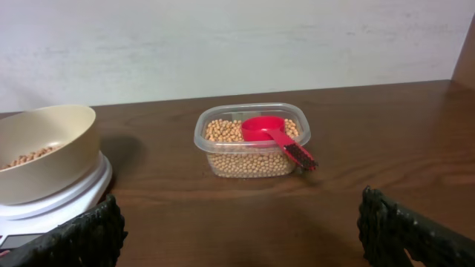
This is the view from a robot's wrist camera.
Q: From the fingertips, how far forward (along the gripper axis) is the bowl at <58, 126>?
A: 271 mm
Q: How far apart are the fingertips and the red scoop?
A: 229 mm
Q: What's the camera's distance to the scale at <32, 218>?
A: 284 mm
Q: How far left/right must the TCP travel to sit in line with the bowl at <58, 126>?
A: left 280 mm
